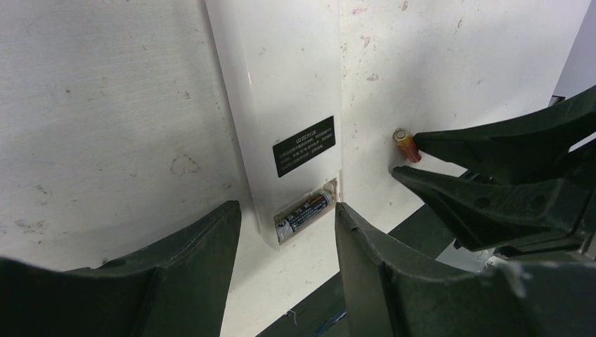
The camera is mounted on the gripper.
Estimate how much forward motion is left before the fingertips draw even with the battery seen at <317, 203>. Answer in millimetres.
16

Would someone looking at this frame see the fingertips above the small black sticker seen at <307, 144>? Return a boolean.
False

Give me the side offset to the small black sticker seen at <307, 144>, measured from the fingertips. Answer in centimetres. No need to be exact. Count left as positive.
-1

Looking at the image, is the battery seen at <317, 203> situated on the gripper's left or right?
right

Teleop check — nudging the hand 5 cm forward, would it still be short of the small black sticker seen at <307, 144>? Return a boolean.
False

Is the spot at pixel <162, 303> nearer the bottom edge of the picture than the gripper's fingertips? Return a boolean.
True

